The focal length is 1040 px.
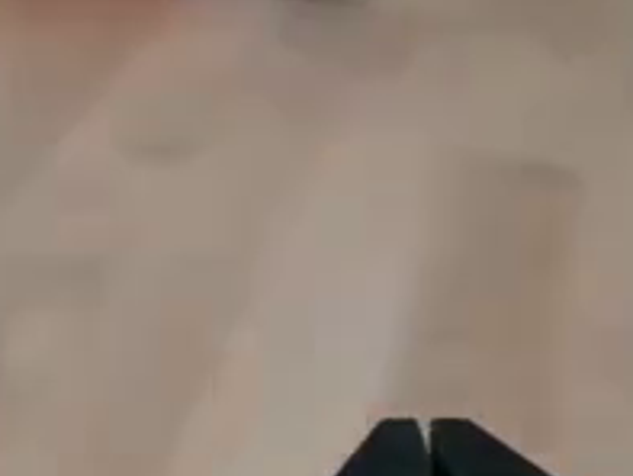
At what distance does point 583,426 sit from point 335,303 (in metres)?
0.082

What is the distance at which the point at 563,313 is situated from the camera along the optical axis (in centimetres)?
31.9

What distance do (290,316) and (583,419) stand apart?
9.0 centimetres

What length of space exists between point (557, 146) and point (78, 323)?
198 millimetres

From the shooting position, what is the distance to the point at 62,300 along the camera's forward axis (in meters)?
0.314

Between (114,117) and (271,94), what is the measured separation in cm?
6.4

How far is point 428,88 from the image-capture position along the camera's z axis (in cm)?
43.5

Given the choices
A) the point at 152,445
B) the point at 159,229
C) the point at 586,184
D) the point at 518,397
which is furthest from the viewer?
the point at 586,184

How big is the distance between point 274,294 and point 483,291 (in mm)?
65

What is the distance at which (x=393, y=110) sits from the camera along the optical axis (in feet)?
1.373

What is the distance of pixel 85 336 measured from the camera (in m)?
0.301

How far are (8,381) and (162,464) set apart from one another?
0.053m

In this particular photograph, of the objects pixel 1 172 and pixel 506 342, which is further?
pixel 1 172

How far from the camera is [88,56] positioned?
1.450ft

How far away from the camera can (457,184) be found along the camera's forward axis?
0.376m

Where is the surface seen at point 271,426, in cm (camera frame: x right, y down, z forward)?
(-1.2, 5.0, 27.5)

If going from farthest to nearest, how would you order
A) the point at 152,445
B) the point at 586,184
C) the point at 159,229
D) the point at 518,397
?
the point at 586,184, the point at 159,229, the point at 518,397, the point at 152,445

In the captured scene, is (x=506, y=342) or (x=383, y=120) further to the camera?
(x=383, y=120)

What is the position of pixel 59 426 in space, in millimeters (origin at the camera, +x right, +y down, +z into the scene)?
(-67, 49, 272)

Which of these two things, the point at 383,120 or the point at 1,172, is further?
the point at 383,120

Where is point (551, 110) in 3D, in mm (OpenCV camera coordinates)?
(95, -51, 425)

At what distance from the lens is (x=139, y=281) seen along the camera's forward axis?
32.3cm

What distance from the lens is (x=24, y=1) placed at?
48.3 cm
